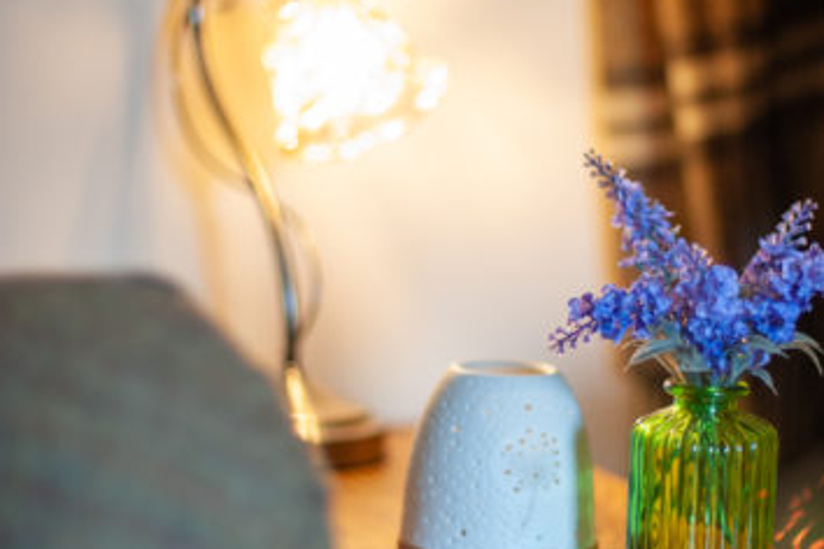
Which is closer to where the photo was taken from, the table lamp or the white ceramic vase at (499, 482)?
The white ceramic vase.
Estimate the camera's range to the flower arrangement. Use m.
Around 1.04 meters.
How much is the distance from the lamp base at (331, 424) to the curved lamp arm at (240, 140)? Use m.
Around 0.20 meters.
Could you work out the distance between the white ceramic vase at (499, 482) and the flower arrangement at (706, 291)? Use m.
Around 0.16 meters.
